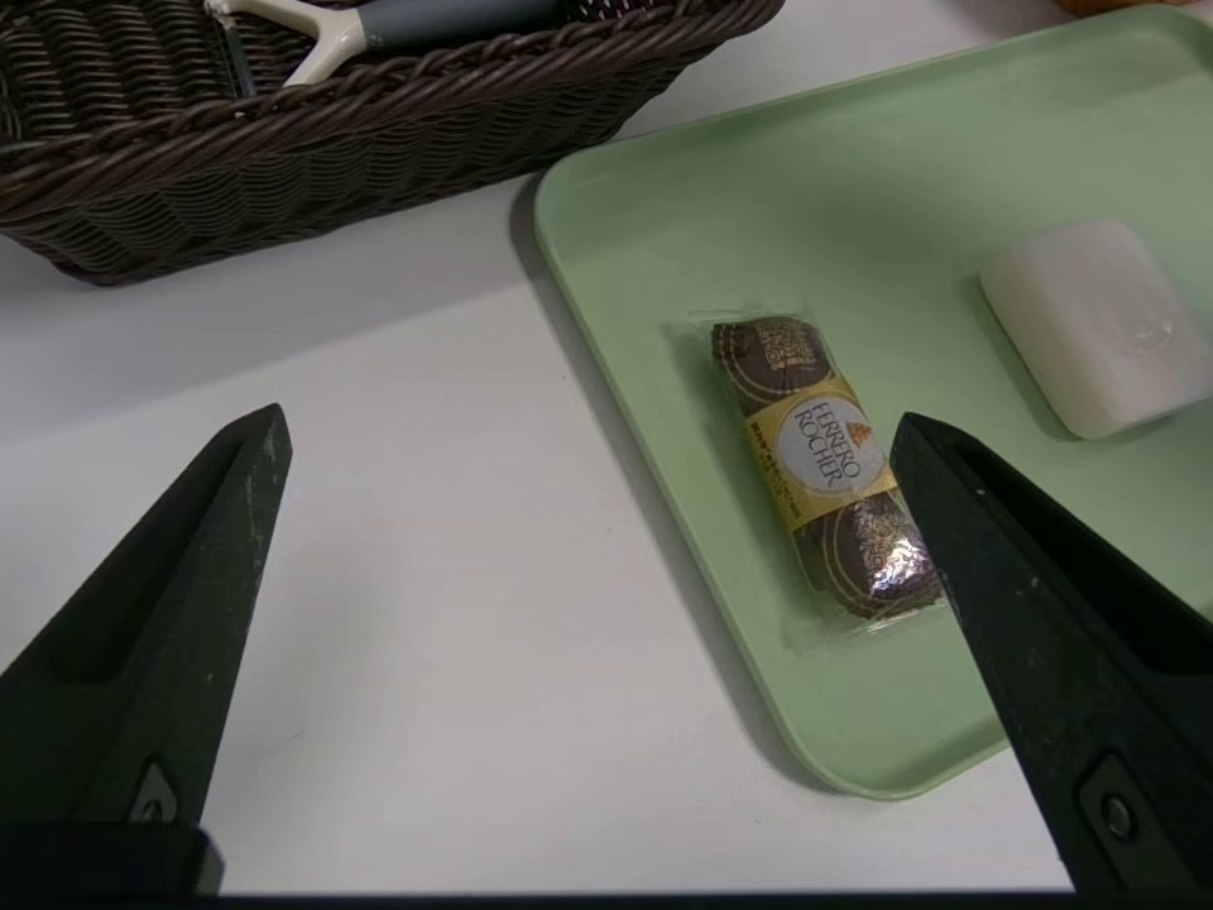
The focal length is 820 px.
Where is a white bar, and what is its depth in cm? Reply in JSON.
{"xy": [1103, 326], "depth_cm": 31.4}
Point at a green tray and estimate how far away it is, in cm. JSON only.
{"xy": [853, 166], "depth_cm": 36.7}
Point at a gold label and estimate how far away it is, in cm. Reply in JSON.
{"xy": [821, 463], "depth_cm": 27.4}
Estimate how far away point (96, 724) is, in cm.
6.9
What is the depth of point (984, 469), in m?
0.10
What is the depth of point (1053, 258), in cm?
32.4
